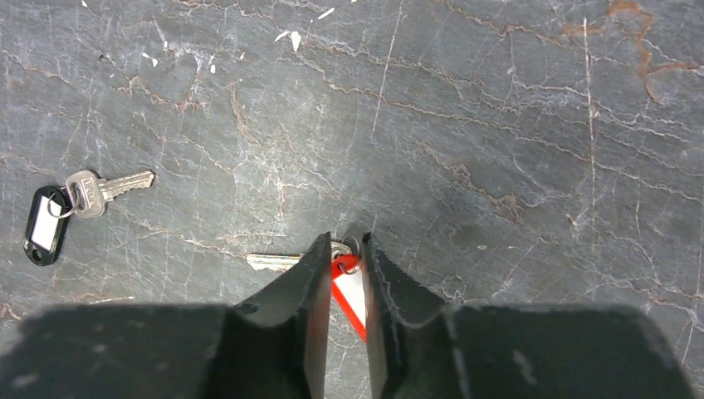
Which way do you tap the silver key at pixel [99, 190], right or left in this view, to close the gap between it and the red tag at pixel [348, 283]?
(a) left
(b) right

b

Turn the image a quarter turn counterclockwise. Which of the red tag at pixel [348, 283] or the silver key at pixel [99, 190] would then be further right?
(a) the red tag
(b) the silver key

a

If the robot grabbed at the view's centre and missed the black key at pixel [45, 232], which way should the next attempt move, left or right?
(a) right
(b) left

b

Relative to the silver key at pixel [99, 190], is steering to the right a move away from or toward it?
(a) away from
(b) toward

a

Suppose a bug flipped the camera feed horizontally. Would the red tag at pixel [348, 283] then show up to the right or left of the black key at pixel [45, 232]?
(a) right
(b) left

b

